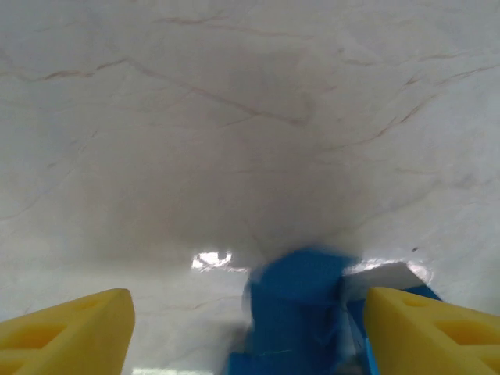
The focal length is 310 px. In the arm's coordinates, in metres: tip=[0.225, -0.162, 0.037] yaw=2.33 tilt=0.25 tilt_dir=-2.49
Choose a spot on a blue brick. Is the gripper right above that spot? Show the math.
Blue brick: at (301, 305)
Going straight down, the gripper lands at: (245, 270)
Error right in the picture ≈ 0.022 m
Error up in the picture ≈ -0.015 m
Picture right, in the arm's axes = (cos(yaw), sin(yaw)) = (cos(2.33), sin(2.33)) = (-0.688, 0.725)
Picture up, in the arm's axes = (-sin(yaw), cos(yaw)) = (-0.725, -0.688)
Move = error right × picture right + error up × picture up = 0.022 × (-0.688, 0.725) + (-0.015) × (-0.725, -0.688) = (-0.004, 0.026) m
New position = tip + move = (0.225, -0.162) + (-0.004, 0.026) = (0.221, -0.136) m
Distance to move = √((-0.004)² + 0.026²) = 0.026 m
Lined up (within 0.02 m)? 0.026 ≥ 0.02, so no
